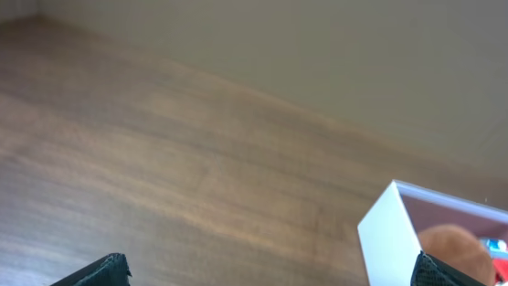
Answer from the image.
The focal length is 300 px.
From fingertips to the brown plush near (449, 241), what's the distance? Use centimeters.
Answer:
I'd put it at 30.3 cm.
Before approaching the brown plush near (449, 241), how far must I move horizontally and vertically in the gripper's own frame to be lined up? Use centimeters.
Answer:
Move the gripper 19.4 cm to the right and 14.7 cm down.
